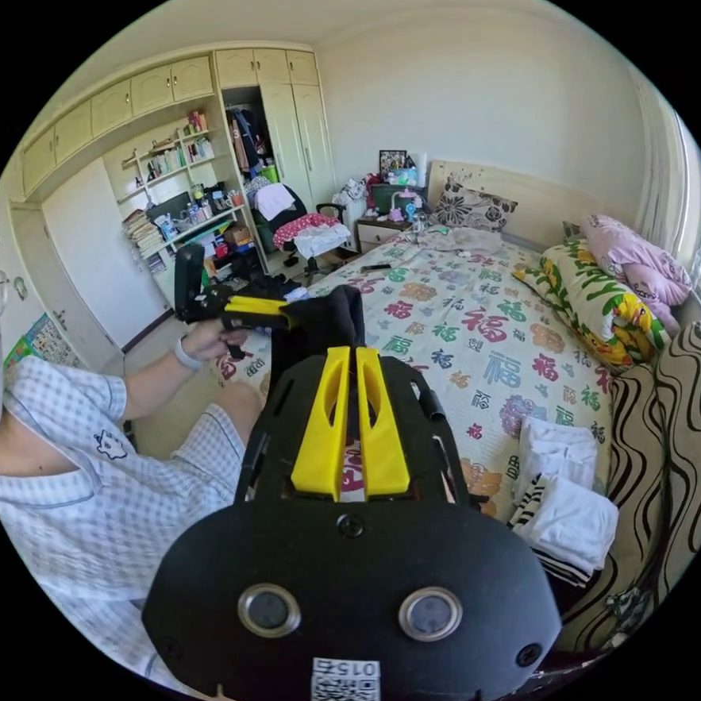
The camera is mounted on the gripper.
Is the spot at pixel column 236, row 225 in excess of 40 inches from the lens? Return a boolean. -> True
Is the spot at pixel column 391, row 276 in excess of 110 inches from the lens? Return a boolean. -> False
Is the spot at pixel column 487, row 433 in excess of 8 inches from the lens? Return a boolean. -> True
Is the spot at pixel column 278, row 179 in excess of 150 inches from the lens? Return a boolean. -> False
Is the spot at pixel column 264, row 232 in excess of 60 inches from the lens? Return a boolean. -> True
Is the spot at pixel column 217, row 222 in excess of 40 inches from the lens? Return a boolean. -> True
